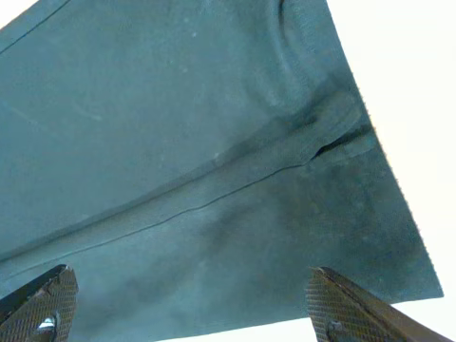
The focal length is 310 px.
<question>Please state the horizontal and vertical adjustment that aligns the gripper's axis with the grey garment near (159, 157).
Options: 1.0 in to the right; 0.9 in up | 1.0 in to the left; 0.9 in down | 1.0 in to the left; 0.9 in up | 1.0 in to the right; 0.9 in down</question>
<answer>1.0 in to the left; 0.9 in down</answer>
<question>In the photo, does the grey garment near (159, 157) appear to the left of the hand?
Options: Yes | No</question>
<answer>Yes</answer>
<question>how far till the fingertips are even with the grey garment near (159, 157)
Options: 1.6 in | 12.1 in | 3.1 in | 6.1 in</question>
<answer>6.1 in</answer>
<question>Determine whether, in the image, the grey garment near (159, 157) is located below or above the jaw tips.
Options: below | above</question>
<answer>above</answer>
